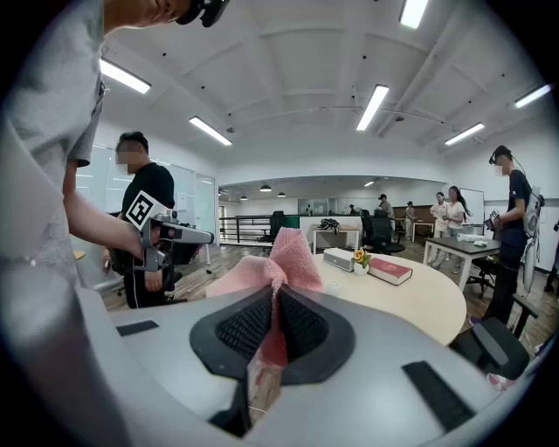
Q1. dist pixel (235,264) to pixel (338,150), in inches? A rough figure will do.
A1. It's about 159 inches.

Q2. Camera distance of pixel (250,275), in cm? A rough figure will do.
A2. 13 centimetres.

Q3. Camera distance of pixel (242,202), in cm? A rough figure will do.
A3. 598 centimetres from the camera.

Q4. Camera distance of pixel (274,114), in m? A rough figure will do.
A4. Around 2.27 metres.

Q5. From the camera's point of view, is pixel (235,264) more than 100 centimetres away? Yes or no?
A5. Yes

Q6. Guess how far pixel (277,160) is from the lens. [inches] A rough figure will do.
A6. Around 147 inches.

